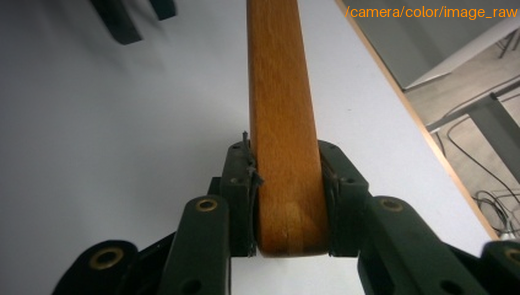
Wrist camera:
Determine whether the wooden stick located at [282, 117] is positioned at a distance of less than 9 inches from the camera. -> yes
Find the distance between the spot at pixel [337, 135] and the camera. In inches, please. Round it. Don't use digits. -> thirteen inches
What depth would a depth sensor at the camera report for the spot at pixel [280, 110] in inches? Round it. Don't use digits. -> four inches
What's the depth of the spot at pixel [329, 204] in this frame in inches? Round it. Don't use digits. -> three inches
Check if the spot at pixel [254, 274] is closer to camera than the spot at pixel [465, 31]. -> yes
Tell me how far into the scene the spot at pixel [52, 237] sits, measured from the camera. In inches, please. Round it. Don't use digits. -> seven inches
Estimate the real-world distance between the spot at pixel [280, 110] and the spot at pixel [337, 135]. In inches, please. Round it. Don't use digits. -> ten inches
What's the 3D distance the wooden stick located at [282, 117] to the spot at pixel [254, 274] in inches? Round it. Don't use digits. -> seven inches
